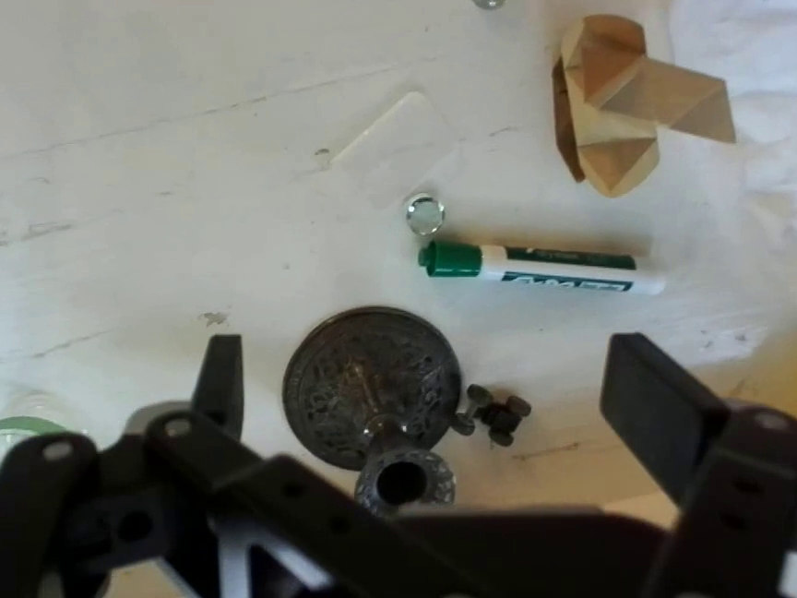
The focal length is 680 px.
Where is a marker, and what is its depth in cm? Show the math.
Location: (596, 271)
Opposite edges: (418, 257), (662, 276)
Apparent size = sqrt((662 - 418)^2 + (276 - 257)^2) = 245 px
Actual size ≈ 11.6 cm
Depth = focal length * actual size / apparent size = 680 * 11.6 / 245 = 32.2 cm
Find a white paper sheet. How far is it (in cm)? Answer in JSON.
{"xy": [777, 10], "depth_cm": 29.0}
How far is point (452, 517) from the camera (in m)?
0.096
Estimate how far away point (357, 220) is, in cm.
32.5
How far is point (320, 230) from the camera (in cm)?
32.6
